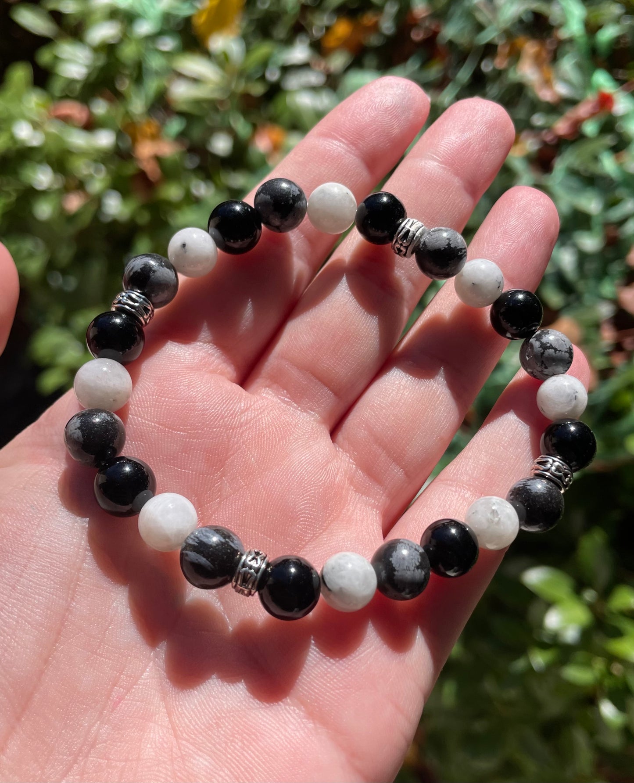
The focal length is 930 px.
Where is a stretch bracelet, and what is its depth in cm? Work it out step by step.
Location: (393, 554)
Edges: (76, 386), (592, 437)
Size in pixels = sqrt((592 - 76)^2 + (437 - 386)^2) = 519 px
Actual size: about 7.0 cm
Depth = focal length * actual size / size in pixels = 930 * 7.0 / 519 = 12.5 cm
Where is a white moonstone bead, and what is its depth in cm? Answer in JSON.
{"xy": [166, 521], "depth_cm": 11.9}
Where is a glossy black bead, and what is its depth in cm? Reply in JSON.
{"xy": [289, 588], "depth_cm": 11.5}
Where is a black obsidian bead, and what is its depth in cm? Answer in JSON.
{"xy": [210, 557], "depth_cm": 11.6}
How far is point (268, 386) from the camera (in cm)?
13.4
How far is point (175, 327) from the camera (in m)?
0.134
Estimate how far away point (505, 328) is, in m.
0.134
